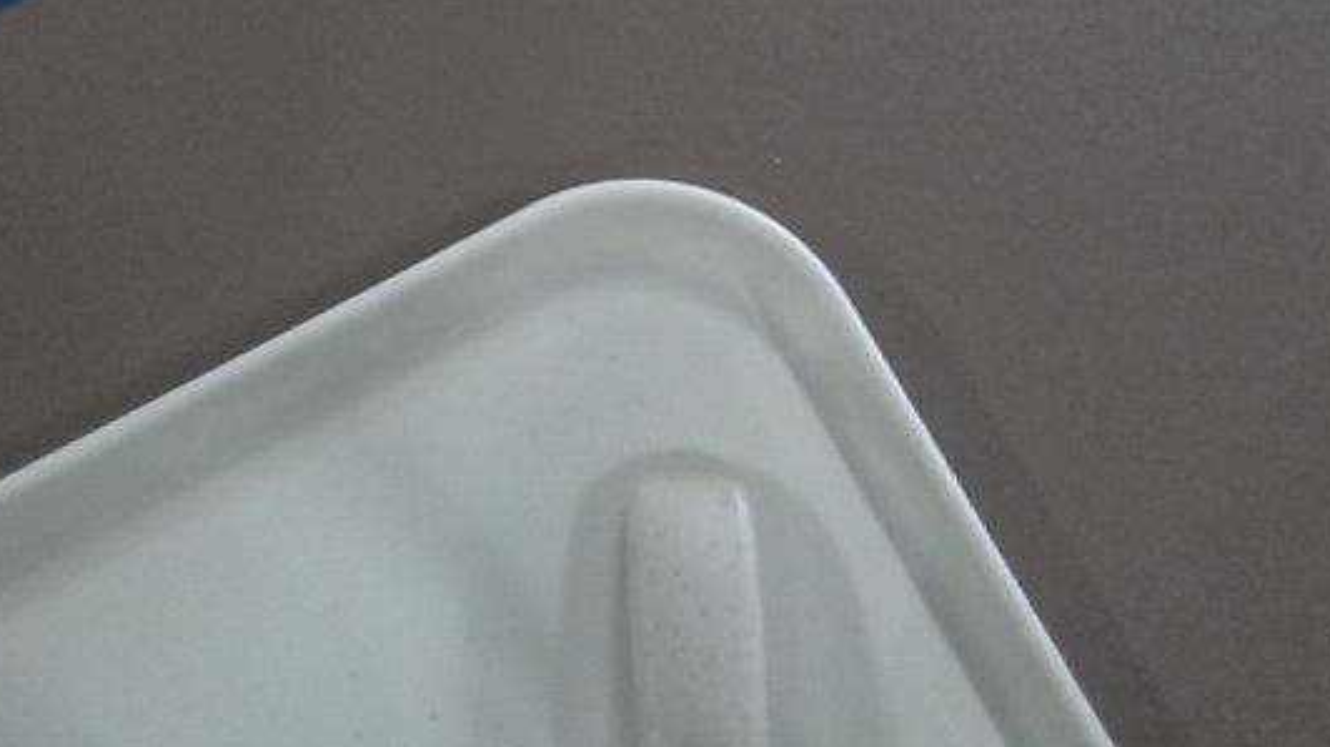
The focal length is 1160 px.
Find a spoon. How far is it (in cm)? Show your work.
Position in the image: (687, 637)
Edge pixels: (628, 658), (765, 651)
Size in the image = √((765 − 628)² + (658 − 651)²) = 137 px
True size ≈ 1.9 cm
Depth = focal length × true size ÷ size in the image = 1160 × 1.9 ÷ 137 = 16.1 cm
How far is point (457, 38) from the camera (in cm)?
18.8
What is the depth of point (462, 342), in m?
0.175
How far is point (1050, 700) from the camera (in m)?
0.165
